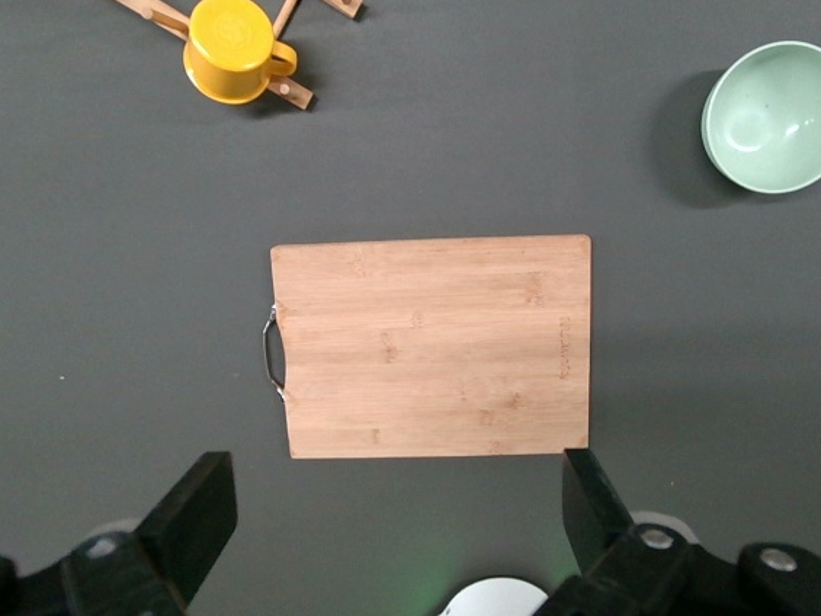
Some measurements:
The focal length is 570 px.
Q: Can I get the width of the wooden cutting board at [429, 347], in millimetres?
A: roughly 323 millimetres
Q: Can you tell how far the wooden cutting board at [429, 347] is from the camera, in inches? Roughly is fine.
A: Somewhere near 24 inches.
